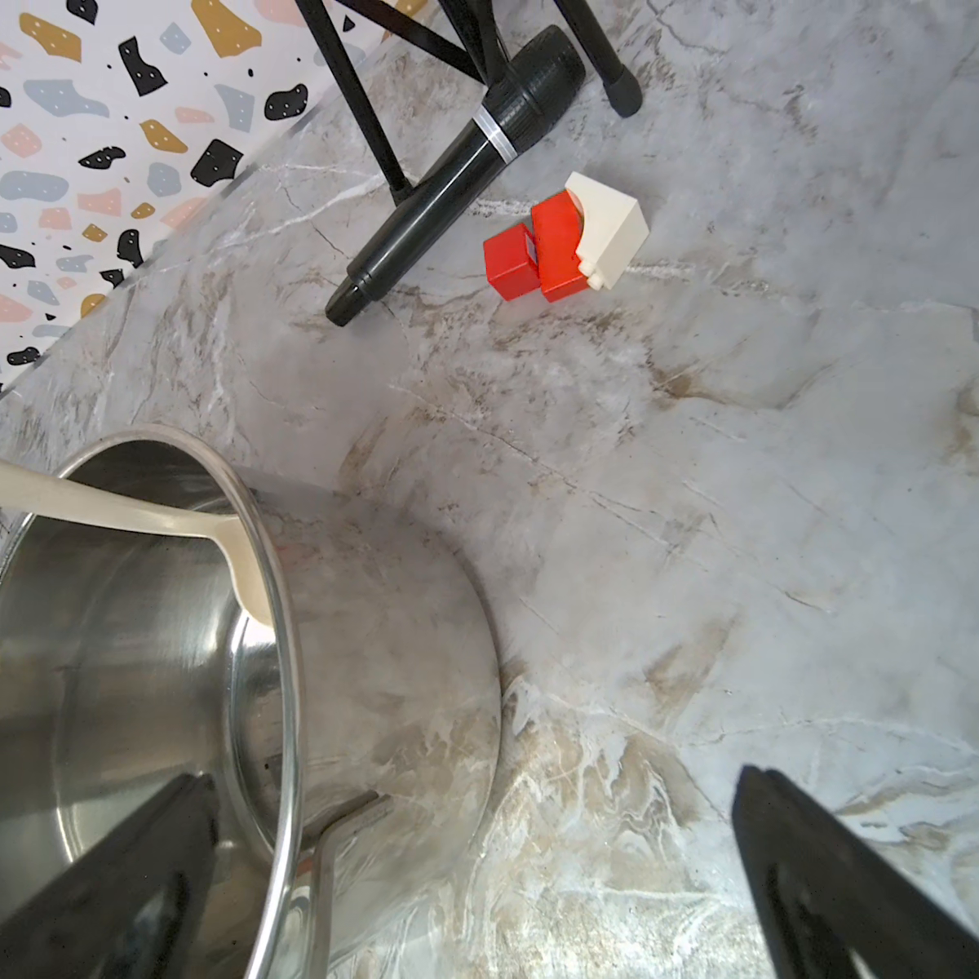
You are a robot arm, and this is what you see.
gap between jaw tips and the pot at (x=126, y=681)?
34.2 cm
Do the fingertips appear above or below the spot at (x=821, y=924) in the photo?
above
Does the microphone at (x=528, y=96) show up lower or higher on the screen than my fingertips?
higher
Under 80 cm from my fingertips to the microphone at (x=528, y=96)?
yes
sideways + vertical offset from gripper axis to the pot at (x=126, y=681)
22.6 cm left, then 16.9 cm down
